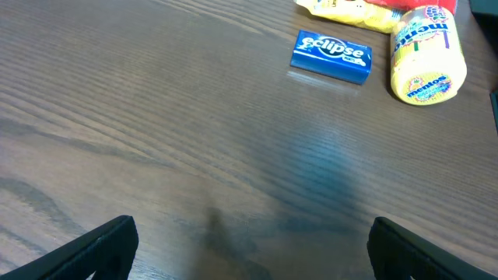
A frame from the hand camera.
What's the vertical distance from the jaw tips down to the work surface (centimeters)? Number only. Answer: 8.6
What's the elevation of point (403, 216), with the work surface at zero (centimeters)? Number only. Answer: 0.0
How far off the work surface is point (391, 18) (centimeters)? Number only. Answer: 2.6
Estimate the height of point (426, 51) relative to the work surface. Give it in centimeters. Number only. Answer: 5.2
